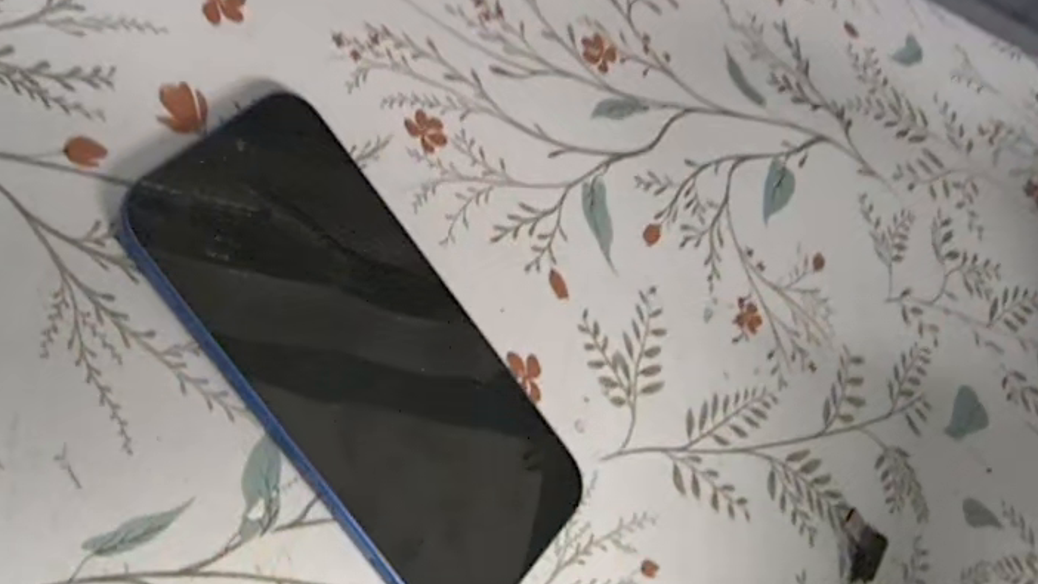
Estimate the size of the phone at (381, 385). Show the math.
Real size ~ 14.7 cm
Edges: (193, 143), (527, 573)
Size in the image = sqrt((527 - 193)**2 + (573 - 143)**2) = 544 px
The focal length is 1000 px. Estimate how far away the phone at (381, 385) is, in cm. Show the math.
Distance from the camera = focal length * real size / size in the image = 1000 * 14.7 / 544 = 27.0 cm
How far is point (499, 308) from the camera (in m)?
0.318
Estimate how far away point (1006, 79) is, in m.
0.495
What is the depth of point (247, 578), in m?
0.256
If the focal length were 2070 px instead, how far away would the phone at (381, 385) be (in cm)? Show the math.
Distance from the camera = focal length * real size / size in the image = 2070 * 14.7 / 544 = 55.9 cm
